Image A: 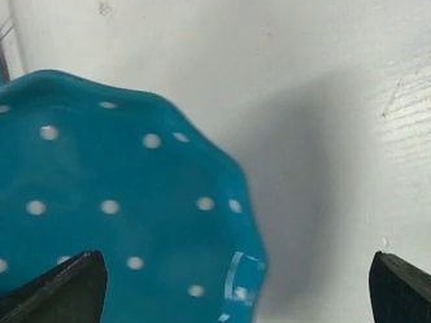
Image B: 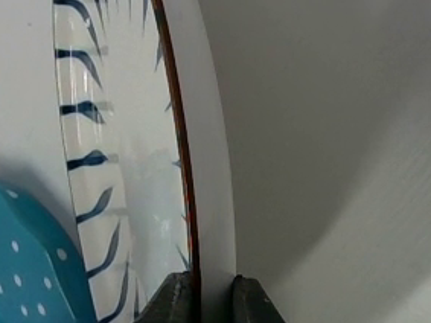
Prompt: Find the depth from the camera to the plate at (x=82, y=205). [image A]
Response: 25.4 cm

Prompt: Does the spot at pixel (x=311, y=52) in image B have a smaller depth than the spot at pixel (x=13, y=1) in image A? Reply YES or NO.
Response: YES

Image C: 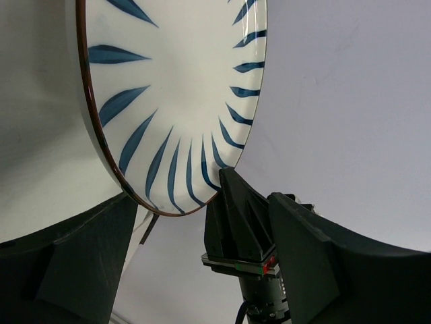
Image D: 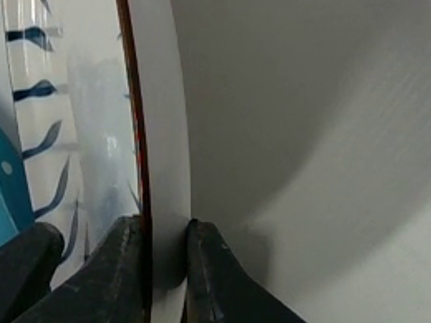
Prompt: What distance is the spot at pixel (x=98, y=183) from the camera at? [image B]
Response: 29.0 cm

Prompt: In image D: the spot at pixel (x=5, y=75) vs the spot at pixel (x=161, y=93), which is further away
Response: The spot at pixel (x=5, y=75)

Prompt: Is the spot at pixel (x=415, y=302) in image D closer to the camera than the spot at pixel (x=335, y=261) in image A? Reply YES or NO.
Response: YES

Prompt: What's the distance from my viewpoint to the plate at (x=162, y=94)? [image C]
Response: 14.6 cm

